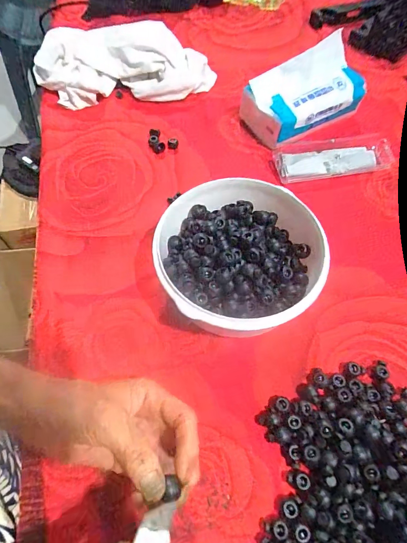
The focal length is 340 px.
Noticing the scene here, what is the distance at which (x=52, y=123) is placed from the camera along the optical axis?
0.493 m

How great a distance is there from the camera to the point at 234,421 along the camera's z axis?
31.3 cm

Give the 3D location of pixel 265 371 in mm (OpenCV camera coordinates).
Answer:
(62, 99, 334)

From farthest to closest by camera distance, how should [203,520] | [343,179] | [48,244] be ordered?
[343,179] → [48,244] → [203,520]

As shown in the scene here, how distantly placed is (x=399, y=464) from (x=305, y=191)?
1.023ft

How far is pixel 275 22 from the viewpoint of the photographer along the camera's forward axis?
2.024 ft

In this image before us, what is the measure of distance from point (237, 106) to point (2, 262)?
1.943ft

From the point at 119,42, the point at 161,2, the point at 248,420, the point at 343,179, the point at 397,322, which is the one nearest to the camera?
the point at 248,420

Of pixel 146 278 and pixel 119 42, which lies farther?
pixel 119 42

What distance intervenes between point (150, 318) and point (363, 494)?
0.244 meters

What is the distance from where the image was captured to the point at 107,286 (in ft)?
1.229

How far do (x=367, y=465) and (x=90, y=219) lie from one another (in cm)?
38.3

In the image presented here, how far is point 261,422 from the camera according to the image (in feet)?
1.017

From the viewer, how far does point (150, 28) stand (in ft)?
1.605

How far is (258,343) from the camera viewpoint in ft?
1.131

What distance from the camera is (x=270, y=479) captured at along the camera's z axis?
29.5 centimetres

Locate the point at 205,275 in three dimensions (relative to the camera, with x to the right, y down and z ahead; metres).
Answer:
(0.002, 0.004, 0.314)

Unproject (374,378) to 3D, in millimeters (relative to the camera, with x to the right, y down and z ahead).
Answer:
(166, 104, 327)

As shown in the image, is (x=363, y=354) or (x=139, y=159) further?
(x=139, y=159)

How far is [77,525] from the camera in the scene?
272 mm

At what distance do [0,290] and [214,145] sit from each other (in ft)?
1.920

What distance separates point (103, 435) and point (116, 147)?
388 mm
